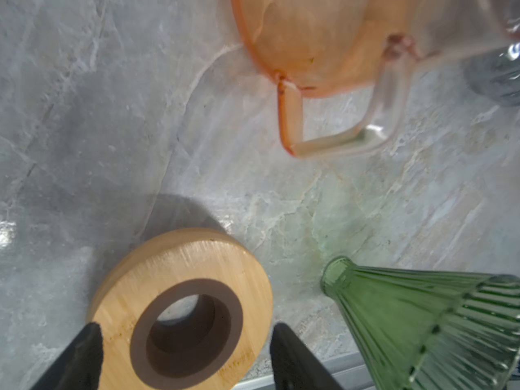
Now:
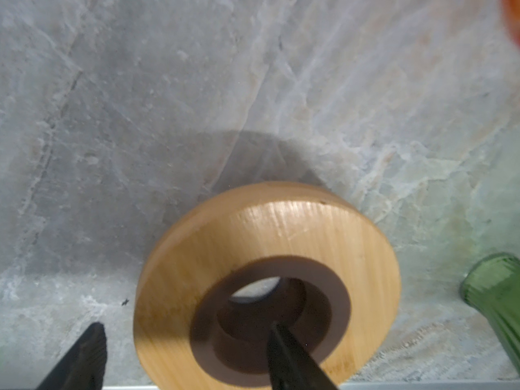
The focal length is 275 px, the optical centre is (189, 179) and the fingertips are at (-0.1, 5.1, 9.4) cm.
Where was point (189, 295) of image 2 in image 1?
[127, 321]
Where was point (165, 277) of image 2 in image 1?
[108, 310]
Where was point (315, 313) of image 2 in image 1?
[222, 320]
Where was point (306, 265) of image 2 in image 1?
[208, 284]
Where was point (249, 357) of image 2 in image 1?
[177, 364]
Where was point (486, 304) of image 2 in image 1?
[334, 293]
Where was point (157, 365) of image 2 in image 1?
[105, 387]
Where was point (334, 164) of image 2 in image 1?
[224, 210]
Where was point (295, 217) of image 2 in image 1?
[196, 252]
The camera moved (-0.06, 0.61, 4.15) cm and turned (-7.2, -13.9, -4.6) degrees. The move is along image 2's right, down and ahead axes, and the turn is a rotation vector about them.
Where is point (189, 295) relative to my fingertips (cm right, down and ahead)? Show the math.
In image 1: (127, 321)
Lens distortion: small, but non-square pixels can throw off triangulation
Depth by eye ≈ 9.1 cm
Right of the camera ≈ 0.0 cm
Down from the camera ≈ 3.6 cm
From the fingertips = (right, down, depth) - fingertips = (0.0, 3.6, 9.1) - (-0.1, 5.1, 9.4) = (0.1, -1.5, -0.3) cm
Between the fingers? maybe
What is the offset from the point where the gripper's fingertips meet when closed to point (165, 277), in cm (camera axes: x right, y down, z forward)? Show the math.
In image 1: (108, 310)
Lens distortion: small, but non-square pixels can throw off triangulation
Depth by eye ≈ 8.8 cm
Right of the camera = (x - centre x) * depth / focal length = (165 - 189) * 8.8 / 275 = -0.8 cm
Down from the camera = (y - centre y) * depth / focal length = (277 - 179) * 8.8 / 275 = 3.1 cm
From the fingertips = (right, down, depth) - fingertips = (-0.8, 3.1, 8.8) - (-0.1, 5.1, 9.4) = (-0.7, -2.0, -0.6) cm
Between the fingers? no
